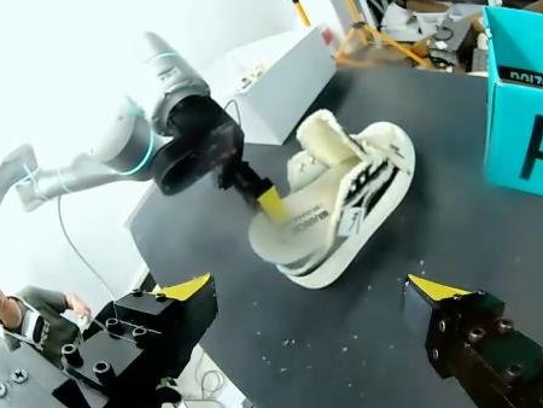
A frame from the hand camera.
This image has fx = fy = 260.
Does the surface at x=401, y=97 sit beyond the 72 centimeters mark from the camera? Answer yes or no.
no
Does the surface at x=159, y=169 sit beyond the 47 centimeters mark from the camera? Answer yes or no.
no
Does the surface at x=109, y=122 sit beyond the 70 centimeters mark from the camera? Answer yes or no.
no
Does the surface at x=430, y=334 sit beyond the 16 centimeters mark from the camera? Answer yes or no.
no
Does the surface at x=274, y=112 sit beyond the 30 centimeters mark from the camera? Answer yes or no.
yes
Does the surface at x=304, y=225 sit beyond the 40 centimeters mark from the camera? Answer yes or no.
no
